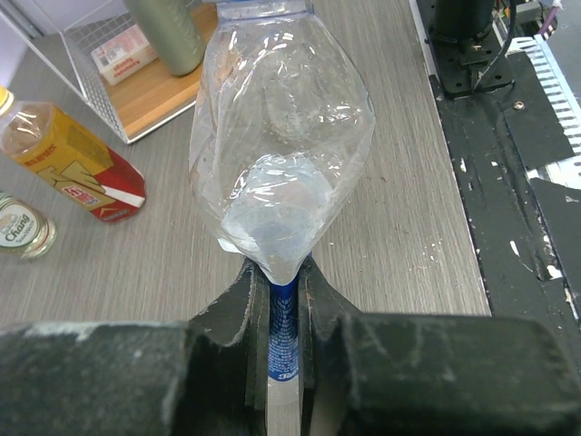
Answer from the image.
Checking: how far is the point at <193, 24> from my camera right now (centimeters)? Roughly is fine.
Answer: about 49 centimeters
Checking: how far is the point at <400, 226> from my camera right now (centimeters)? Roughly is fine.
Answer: about 34 centimeters
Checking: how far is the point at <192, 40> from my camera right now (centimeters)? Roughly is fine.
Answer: about 48 centimeters
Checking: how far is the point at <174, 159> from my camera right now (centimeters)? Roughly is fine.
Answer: about 46 centimeters
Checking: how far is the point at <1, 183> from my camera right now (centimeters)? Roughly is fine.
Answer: about 53 centimeters
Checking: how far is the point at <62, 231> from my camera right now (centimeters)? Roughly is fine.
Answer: about 45 centimeters
